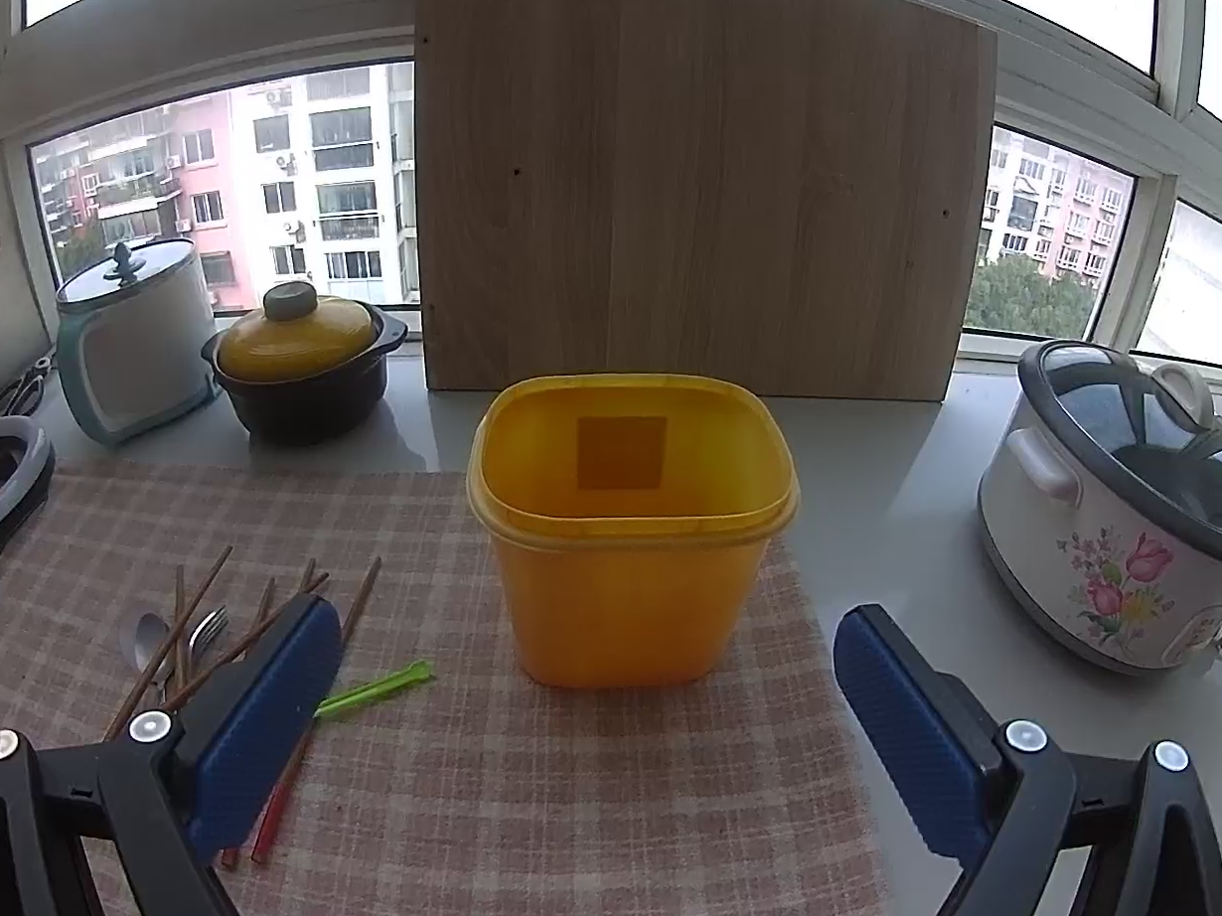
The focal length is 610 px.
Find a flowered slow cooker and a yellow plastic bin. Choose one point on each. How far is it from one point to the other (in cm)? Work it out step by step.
Flowered slow cooker: at (1071, 502), depth ~ 28.7 cm
Yellow plastic bin: at (607, 577), depth ~ 24.9 cm
Gap across the image ~ 29.2 cm
Depth gap = 28.7 - 24.9 = 3.8 cm
Distance = sqrt(gap across the image**2 + depth gap**2) = sqrt(29.2**2 + 3.8**2) = 29.4 cm
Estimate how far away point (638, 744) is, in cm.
29.2
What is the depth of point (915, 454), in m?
0.516
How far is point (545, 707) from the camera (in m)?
0.310
